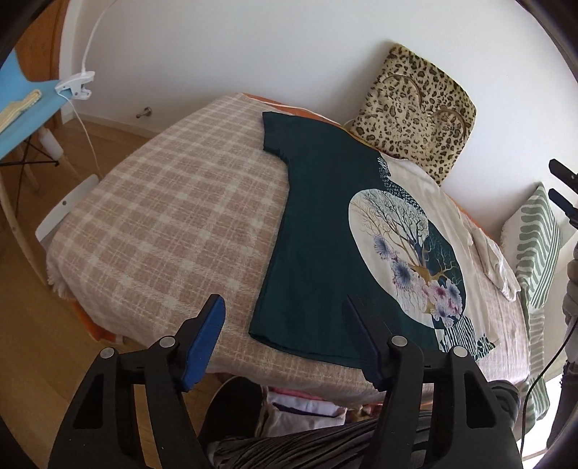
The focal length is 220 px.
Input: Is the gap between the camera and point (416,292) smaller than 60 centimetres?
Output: Yep
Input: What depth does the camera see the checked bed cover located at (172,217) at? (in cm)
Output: Depth: 22 centimetres.
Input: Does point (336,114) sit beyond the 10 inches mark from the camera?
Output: Yep
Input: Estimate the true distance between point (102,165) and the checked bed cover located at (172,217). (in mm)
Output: Close to 862 millimetres.
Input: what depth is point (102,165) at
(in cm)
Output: Roughly 68 centimetres.
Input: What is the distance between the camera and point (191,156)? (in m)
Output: Approximately 0.30 metres.
